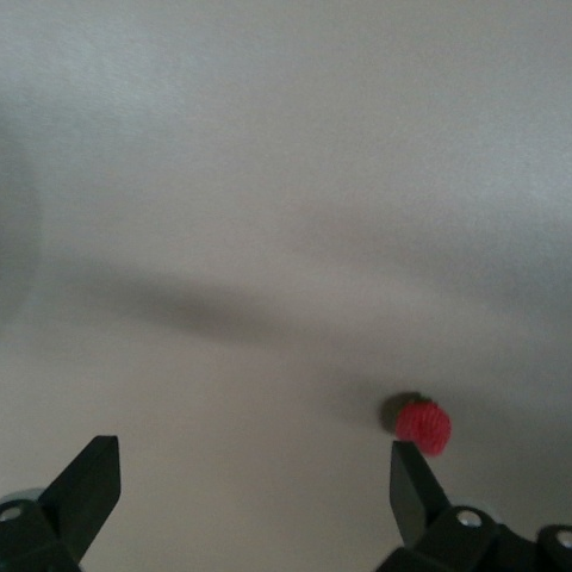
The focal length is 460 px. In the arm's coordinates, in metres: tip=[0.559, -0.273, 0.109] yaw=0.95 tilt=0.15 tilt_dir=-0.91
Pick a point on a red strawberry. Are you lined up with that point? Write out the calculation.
Red strawberry: pixel (422, 423)
Going straight down, the gripper lands at: (276, 350)
Gap right in the picture ≈ 0.085 m
Gap up in the picture ≈ -0.039 m
Picture right, in the arm's axes = (cos(yaw), sin(yaw)) = (cos(0.95), sin(0.95)) = (0.582, 0.813)
Picture up, in the arm's axes = (-sin(yaw), cos(yaw)) = (-0.813, 0.582)
Move = gap right × picture right + gap up × picture up = 0.085 × (0.582, 0.813) + (-0.039) × (-0.813, 0.582) = (0.081, 0.046) m
New position = tip + move = (0.559, -0.273) + (0.081, 0.046) = (0.640, -0.227) m
Length of the move = √(0.081² + 0.046²) = 0.093 m
Lined up (within 0.02 m)? 0.093 ≥ 0.02, so no
